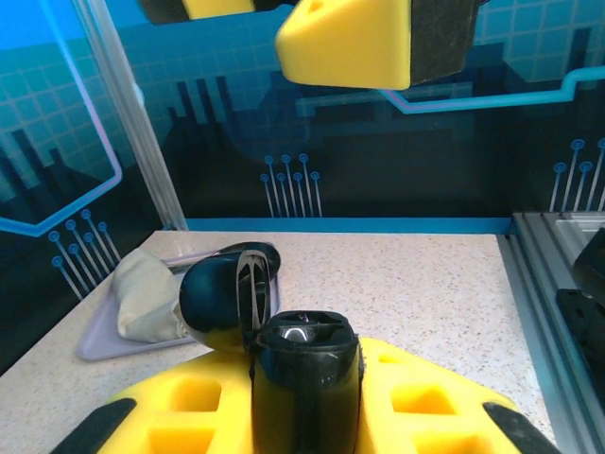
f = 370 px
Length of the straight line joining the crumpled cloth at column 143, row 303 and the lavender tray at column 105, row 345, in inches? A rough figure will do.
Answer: roughly 3 inches
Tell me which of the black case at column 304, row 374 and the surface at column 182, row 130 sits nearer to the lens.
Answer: The black case at column 304, row 374 is nearer the lens.
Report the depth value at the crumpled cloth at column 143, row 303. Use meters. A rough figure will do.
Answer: The depth is 0.57 meters.
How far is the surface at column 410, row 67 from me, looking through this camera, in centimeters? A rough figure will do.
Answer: About 11 centimeters from the camera.
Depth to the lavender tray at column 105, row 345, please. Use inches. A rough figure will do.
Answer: 21 inches or so.
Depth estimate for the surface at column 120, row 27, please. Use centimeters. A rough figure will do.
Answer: The depth is 68 centimeters.
